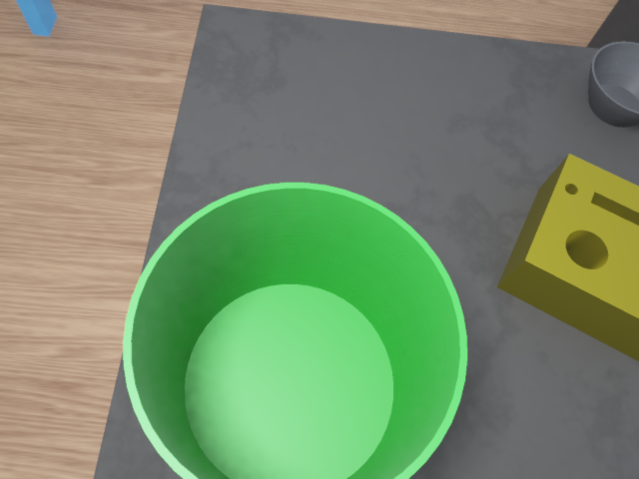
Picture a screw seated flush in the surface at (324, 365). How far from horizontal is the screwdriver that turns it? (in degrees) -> 90
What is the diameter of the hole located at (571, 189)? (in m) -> 0.011
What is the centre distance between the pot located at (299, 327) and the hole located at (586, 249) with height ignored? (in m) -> 0.244
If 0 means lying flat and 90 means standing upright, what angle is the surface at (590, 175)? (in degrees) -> 0
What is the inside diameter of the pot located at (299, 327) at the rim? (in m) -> 0.170
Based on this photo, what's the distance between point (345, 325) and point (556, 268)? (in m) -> 0.166
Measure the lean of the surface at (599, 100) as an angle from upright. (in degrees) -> 24
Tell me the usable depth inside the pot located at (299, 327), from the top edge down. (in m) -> 0.139
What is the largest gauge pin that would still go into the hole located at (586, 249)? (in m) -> 0.034
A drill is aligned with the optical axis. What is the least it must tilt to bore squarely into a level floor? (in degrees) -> 27
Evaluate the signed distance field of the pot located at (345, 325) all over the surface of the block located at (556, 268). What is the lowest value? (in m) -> 0.107
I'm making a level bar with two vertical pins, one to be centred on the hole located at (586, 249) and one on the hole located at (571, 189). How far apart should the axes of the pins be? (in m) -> 0.055
